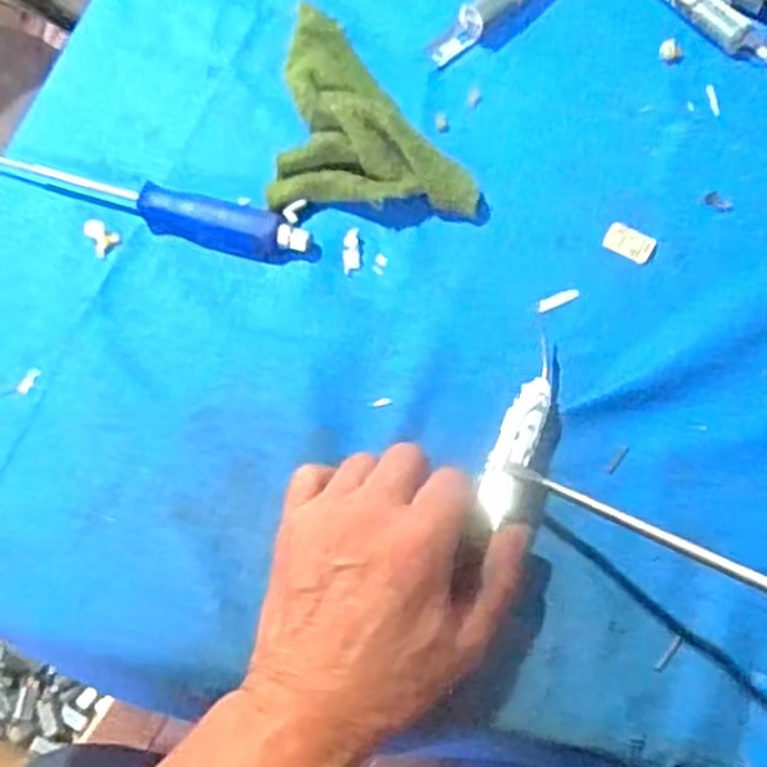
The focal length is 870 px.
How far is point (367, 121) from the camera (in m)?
0.461
